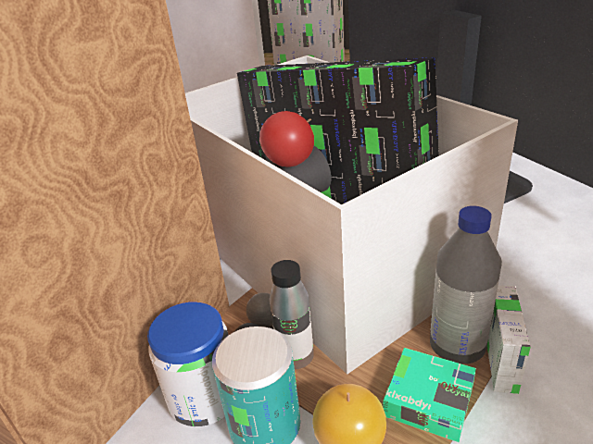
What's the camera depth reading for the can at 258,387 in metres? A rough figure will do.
0.45m.

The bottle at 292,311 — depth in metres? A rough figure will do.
0.54m.

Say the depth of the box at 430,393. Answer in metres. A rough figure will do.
0.52m.

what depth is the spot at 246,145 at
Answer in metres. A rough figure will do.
0.83m.

